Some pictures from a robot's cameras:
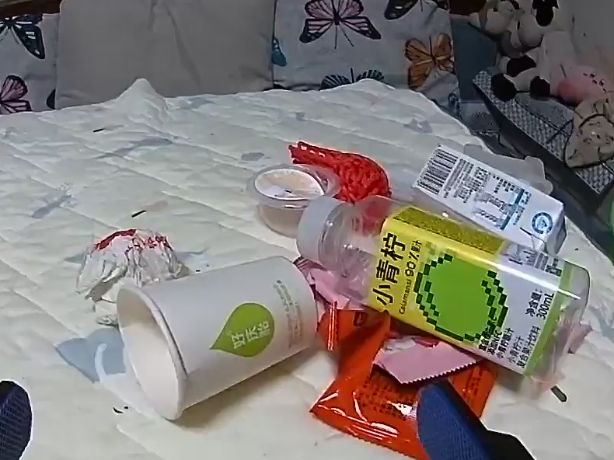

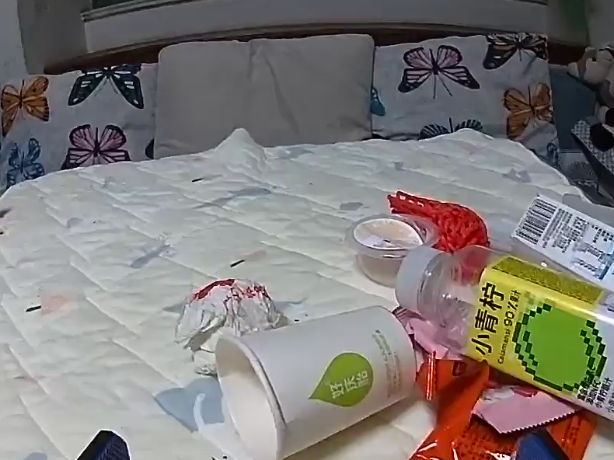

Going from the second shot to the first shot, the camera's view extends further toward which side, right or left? Right.
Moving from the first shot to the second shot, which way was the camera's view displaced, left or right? Left.
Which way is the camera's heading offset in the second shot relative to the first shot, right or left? Left.
